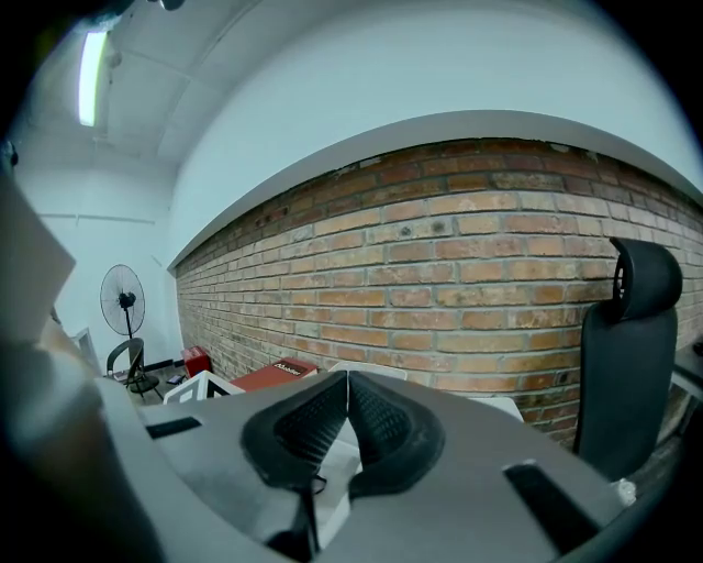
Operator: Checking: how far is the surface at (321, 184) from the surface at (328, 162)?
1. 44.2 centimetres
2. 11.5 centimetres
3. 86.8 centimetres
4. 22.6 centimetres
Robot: 2
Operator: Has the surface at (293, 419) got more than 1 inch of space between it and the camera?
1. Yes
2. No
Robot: 1
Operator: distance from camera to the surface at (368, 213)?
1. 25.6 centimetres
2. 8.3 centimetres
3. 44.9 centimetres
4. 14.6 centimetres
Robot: 3
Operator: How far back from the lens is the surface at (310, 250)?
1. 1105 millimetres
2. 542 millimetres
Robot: 2
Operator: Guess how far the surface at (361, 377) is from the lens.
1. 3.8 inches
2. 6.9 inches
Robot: 1
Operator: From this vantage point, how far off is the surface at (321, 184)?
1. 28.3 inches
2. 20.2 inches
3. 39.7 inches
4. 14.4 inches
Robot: 2
